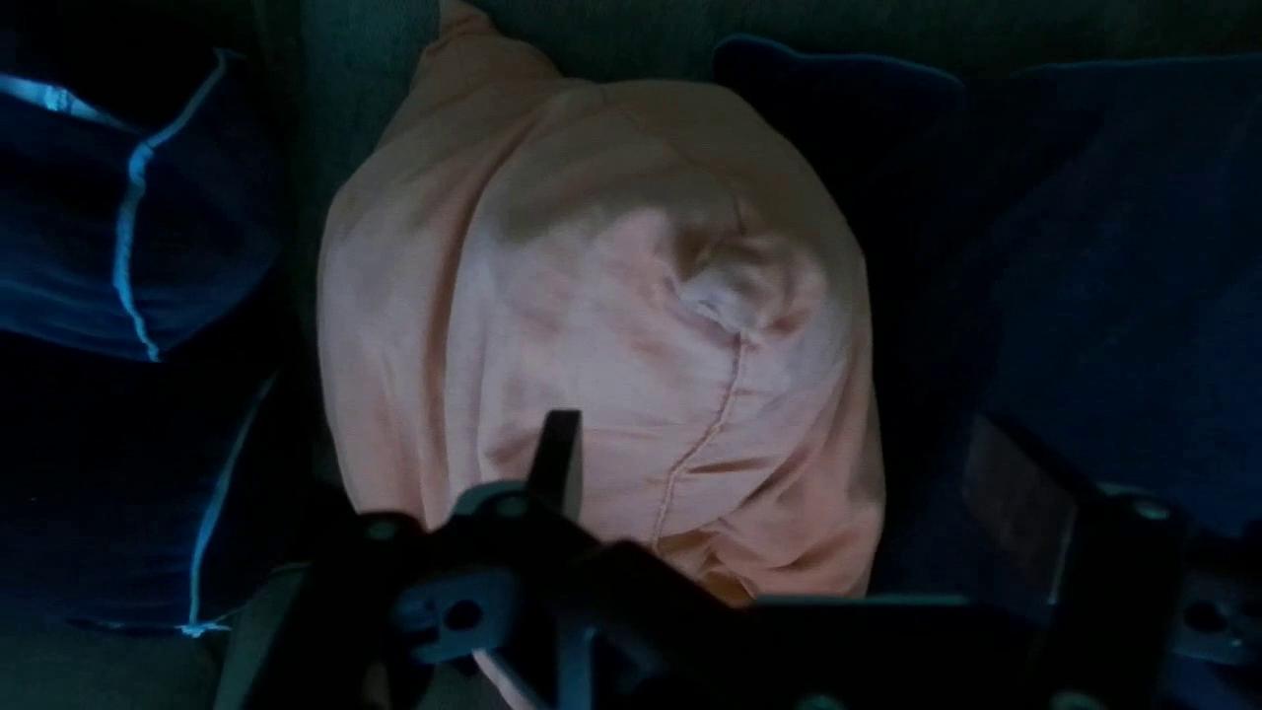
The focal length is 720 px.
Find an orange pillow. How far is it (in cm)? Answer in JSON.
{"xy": [594, 259], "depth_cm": 18.1}
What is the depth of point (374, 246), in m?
0.27
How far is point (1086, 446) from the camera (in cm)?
30.9
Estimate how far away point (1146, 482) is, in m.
0.30
